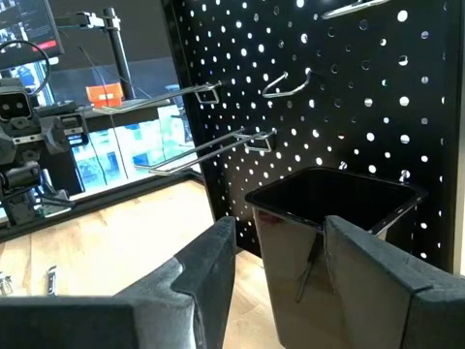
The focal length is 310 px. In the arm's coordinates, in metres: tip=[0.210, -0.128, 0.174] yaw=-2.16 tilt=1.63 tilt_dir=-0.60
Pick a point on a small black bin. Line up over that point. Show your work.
Small black bin: at (321, 192)
Where the gripper would land: below the picture
Error right in the picture ≈ 0.041 m
Error up in the picture ≈ 0.146 m
Picture right, in the arm's axes = (cos(yaw), sin(yaw)) = (cos(-2.16), sin(-2.16)) = (-0.556, -0.831)
Picture up, in the arm's axes = (-sin(yaw), cos(yaw)) = (0.831, -0.556)
Move = error right × picture right + error up × picture up = 0.041 × (-0.556, -0.831) + 0.146 × (0.831, -0.556) = (0.099, -0.115) m
Target = tip + move = (0.210, -0.128) + (0.099, -0.115) = (0.309, -0.243) m
Distance to move = √(0.099² + (-0.115)²) = 0.152 m
Lined up before the move (within 0.02 m)? 0.152 ≥ 0.02, so no
